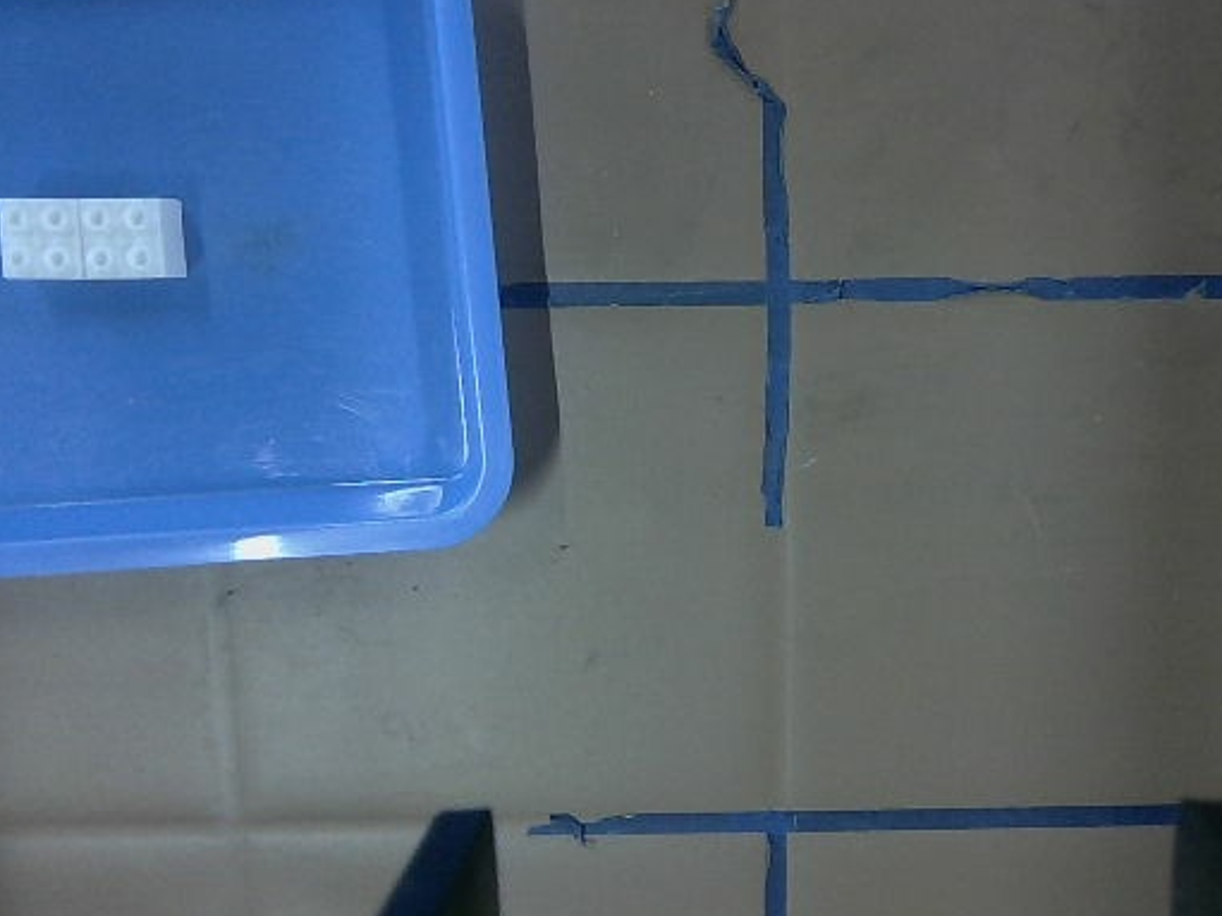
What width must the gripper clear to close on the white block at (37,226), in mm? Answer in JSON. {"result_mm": 32}
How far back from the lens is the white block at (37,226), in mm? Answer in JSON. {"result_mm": 442}
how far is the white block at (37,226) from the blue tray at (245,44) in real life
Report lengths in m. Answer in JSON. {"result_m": 0.110}
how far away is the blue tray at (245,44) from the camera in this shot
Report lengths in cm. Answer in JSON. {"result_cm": 45.1}
